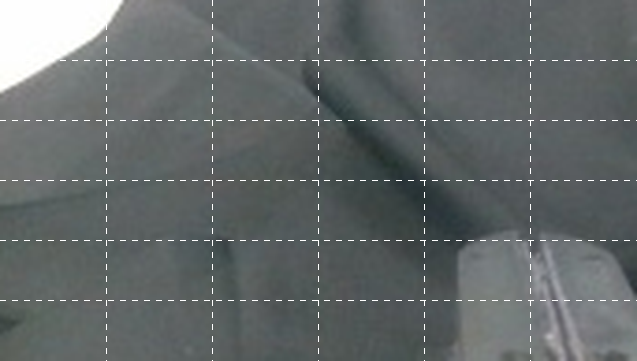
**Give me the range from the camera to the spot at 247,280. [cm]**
Around 17.1 cm

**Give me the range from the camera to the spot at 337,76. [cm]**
Around 19.0 cm

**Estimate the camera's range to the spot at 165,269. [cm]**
Around 17.6 cm

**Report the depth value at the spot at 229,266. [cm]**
Around 17.4 cm

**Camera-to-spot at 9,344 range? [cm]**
Around 17.5 cm

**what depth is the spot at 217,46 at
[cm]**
Around 20.2 cm

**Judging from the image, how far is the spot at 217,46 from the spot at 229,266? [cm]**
Around 5.7 cm

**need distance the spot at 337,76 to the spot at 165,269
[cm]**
Around 5.8 cm

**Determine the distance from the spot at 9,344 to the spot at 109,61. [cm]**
Around 7.1 cm

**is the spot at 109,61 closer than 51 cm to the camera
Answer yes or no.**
Yes

